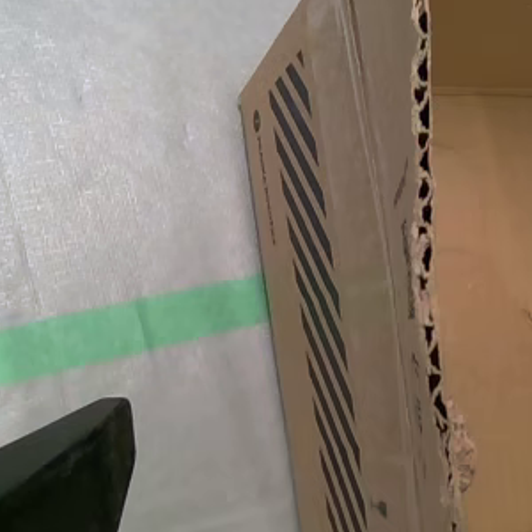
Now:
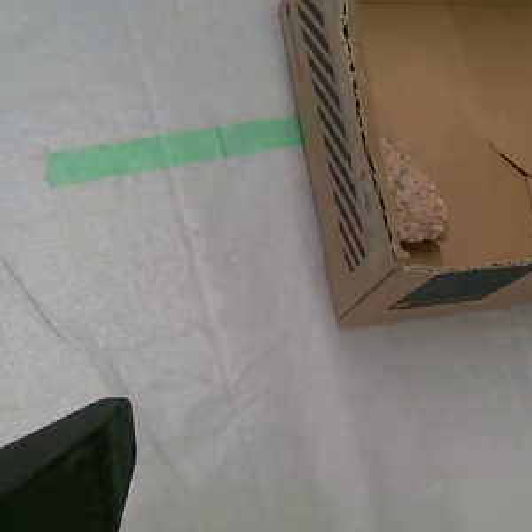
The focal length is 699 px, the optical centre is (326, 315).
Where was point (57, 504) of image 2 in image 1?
on the gripper
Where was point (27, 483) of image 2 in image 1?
on the gripper
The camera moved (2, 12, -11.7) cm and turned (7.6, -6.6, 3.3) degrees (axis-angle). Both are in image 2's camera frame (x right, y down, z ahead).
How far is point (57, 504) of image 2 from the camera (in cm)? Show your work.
Same point in image 1: it moves with the camera, so can't triangulate
Depth by eye ≈ 8.2 cm
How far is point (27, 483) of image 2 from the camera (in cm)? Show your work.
Same point in image 1: it moves with the camera, so can't triangulate
Depth by eye ≈ 7.5 cm
